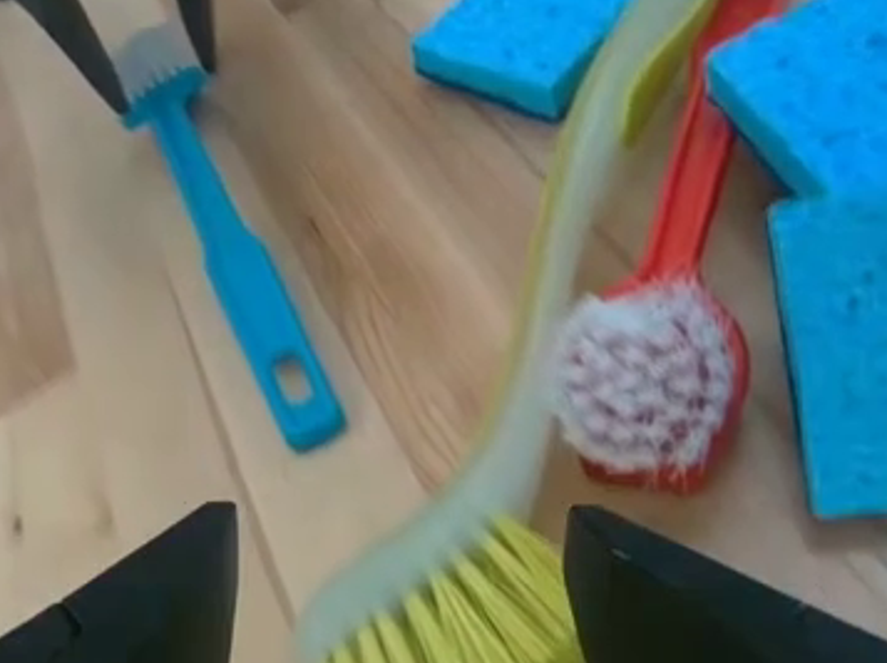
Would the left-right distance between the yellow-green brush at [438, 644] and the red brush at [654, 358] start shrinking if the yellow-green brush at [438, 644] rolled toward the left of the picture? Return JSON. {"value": "no"}
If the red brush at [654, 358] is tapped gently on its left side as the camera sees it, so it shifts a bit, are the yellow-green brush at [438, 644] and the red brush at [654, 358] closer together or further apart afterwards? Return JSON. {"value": "further apart"}
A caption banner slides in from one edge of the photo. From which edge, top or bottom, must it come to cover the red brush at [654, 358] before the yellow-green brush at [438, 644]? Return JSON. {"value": "top"}
